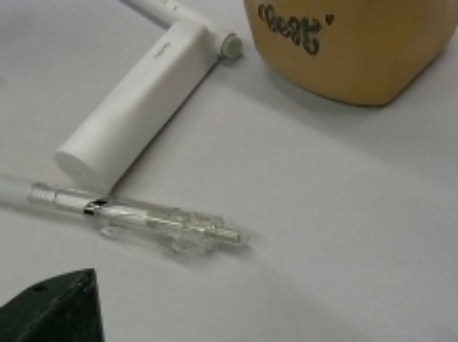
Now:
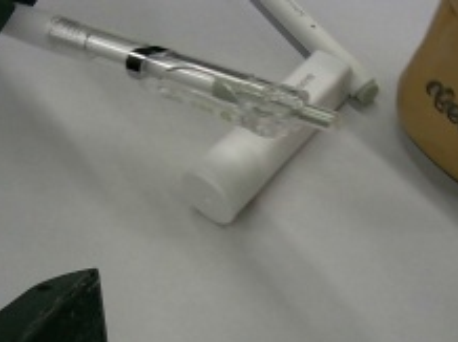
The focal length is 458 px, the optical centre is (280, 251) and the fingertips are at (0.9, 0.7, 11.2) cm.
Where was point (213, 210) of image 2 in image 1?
[89, 185]
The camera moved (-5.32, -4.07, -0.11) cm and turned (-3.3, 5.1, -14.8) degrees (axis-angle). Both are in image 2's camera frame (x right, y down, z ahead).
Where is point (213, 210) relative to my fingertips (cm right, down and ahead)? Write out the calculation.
In image 1: (89, 185)
Lens distortion: small
With the camera's turn undone = (89, 185) rotated by (3.3, -5.1, 14.8) degrees = (65, 100)
Parallax in x = 65 − 213 = -148 px
Pixels from centre = 65 − 280 = -215 px
Depth = (focal length × move right − pixels from centre × move ahead) / parallax = (458 × (-5.32) − (-215) × (-0.11)) / (-148) = (-2436.56 − 23.65) / (-148) = -2460.21 / (-148) = 16.6 cm
Right of the camera = (x − centre x) × depth / focal length = (213 − 280) × 16.6 / 458 = -2.4 cm
Down from the camera = (y − centre y) × depth / focal length = (210 − 251) × 16.6 / 458 = -1.5 cm
Offset = (right, down, depth) − fingertips = (-2.4, -1.5, 16.6) − (0.9, 0.7, 11.2) = (-3.3, -2.2, 5.4) cm
Between the fingers? no
